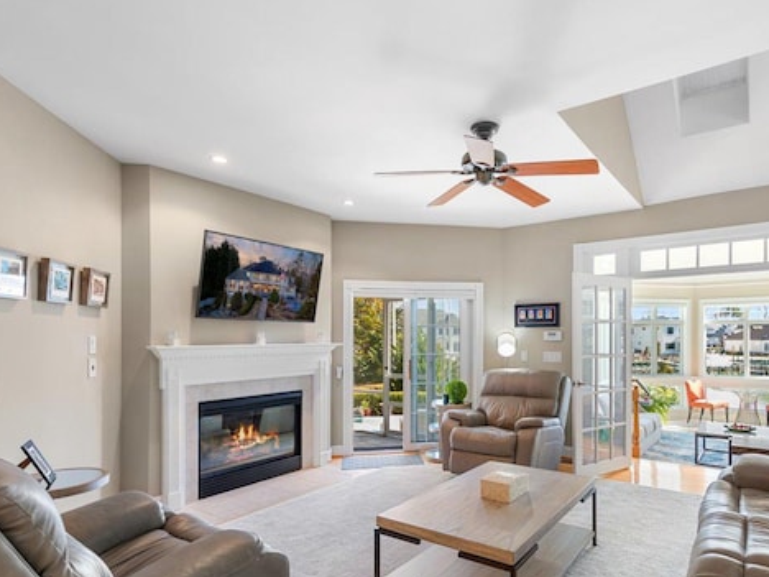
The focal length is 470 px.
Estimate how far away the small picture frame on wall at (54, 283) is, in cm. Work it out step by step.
Edge pixels: (55, 259), (55, 304)
True size ≈ 27.5 cm
Size in pixels = 304 - 259 = 45 px
Distance = focal length × true size / size in pixels = 470 × 27.5 / 45 = 287.2 cm
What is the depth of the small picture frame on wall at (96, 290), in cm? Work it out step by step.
Edge pixels: (93, 268), (93, 307)
True size ≈ 27.3 cm
Size in pixels = 307 - 268 = 39 px
Distance = focal length × true size / size in pixels = 470 × 27.3 / 39 = 329.0 cm
